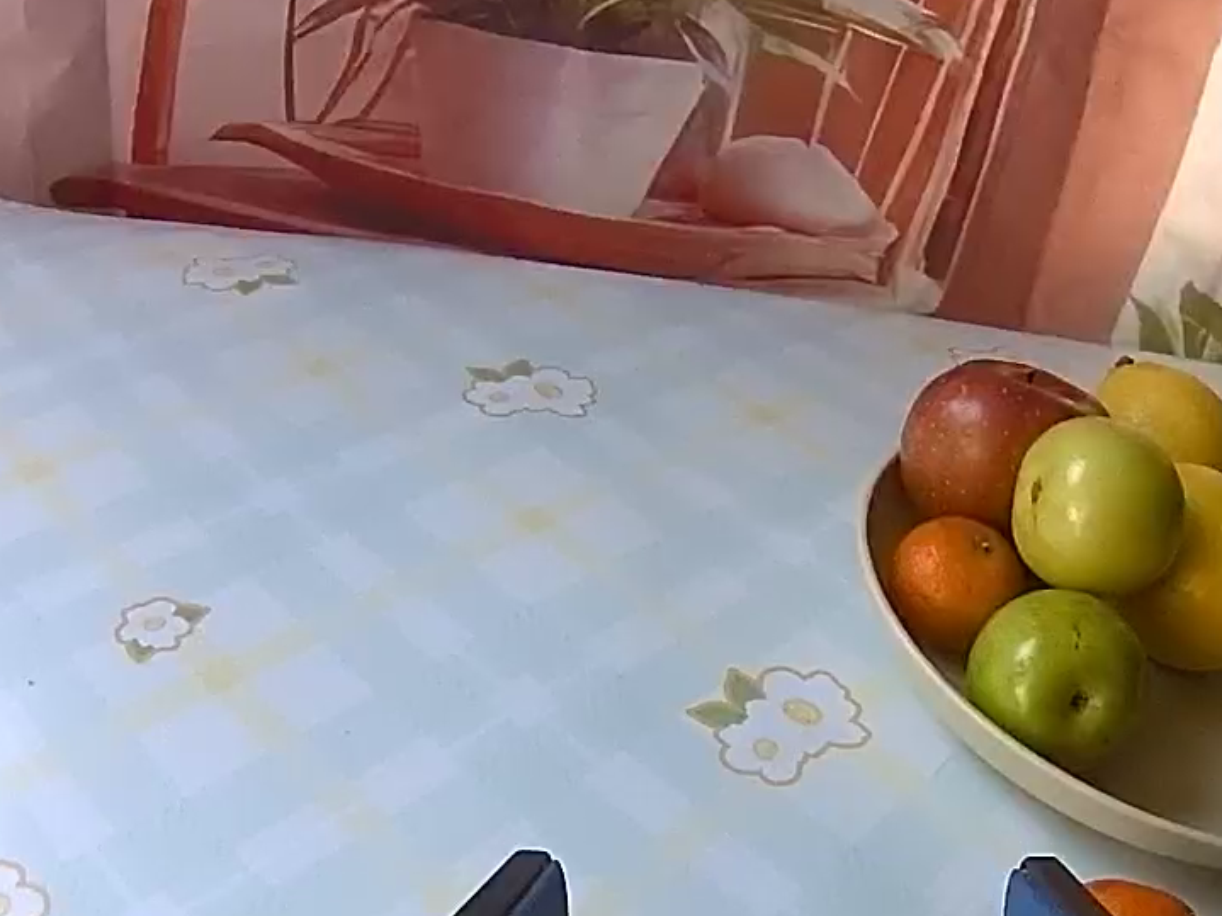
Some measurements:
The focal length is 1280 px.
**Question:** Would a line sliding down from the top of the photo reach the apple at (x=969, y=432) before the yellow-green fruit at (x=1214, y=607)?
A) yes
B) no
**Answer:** A

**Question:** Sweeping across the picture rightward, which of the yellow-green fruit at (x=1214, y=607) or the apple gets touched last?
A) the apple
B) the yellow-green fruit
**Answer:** B

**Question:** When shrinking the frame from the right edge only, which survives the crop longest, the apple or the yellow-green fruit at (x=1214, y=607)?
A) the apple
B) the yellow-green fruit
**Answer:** A

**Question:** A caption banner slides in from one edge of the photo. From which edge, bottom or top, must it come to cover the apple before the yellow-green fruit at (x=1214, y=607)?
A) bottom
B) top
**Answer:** B

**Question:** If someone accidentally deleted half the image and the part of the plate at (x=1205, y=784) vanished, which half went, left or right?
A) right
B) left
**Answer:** A

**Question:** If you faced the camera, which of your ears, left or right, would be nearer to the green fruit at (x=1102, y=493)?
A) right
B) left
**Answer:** B

